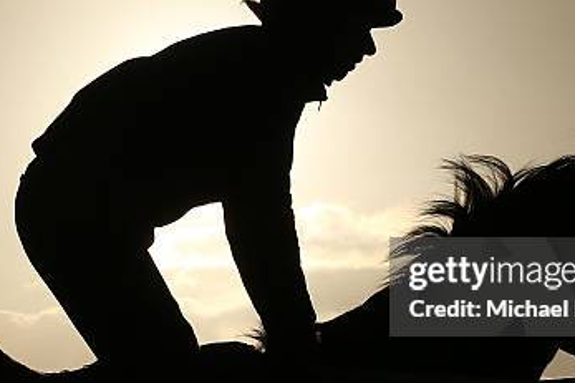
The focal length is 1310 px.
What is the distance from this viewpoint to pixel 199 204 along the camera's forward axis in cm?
539

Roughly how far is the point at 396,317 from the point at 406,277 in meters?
0.25

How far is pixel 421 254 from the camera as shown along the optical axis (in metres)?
6.76

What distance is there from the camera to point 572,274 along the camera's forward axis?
644cm

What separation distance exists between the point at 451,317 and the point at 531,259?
502 millimetres

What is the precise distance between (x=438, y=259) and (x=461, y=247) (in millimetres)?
162

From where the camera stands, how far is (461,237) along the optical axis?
6915 millimetres

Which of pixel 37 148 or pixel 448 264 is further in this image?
pixel 448 264

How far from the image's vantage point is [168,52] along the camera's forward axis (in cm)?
552

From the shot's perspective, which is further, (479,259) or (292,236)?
(479,259)

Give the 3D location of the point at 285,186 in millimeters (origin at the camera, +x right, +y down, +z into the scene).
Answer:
(-7, -20, 5254)

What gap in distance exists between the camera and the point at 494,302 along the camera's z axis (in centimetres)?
649

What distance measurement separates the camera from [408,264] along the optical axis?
22.1ft

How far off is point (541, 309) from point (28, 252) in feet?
8.44

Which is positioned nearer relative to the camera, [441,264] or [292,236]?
[292,236]

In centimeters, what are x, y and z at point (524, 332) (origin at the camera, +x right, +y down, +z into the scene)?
(119, 71, 660)

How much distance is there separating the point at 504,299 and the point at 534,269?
210mm

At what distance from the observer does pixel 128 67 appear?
5.58m

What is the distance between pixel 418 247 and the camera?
22.3ft

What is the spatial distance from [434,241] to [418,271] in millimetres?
235

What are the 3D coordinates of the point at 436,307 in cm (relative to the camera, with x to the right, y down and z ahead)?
(74, 57, 649)
